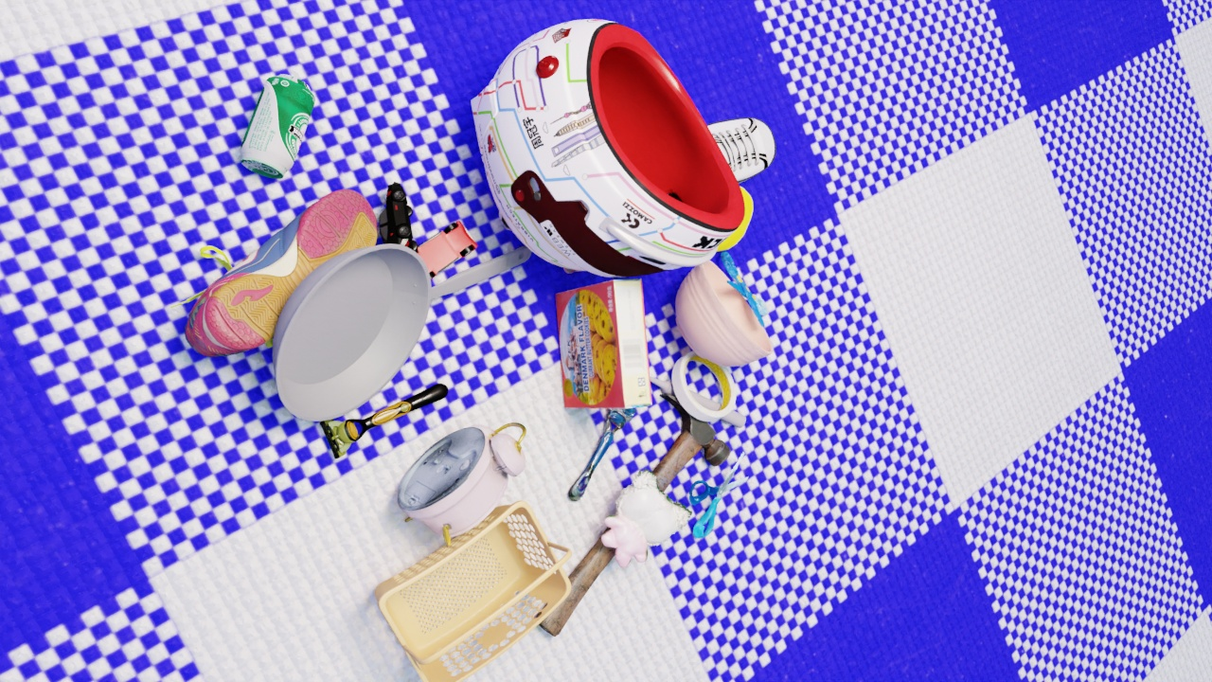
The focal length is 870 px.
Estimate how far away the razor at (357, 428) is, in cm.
95.4
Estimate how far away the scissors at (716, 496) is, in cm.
112.3
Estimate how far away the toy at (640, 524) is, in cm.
104.5
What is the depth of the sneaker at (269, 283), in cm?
89.1
